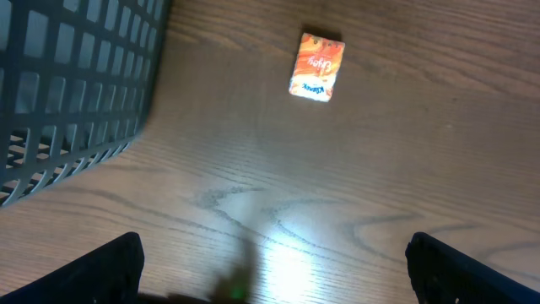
Sanity check: how long is the orange box at (318,65) really? In inches, please. Round it. Leave out the unit. -> 3
Is the orange box at (318,65)'s width bigger than 3 in? -> No.
From the camera, how far is the orange box at (318,65)? In inches, please. Round it. Leave out the unit. -> 13
Please tell me the depth of the basket at (68,84) as seen from the camera. In inches, please. Round it. Leave out the unit. -> 8
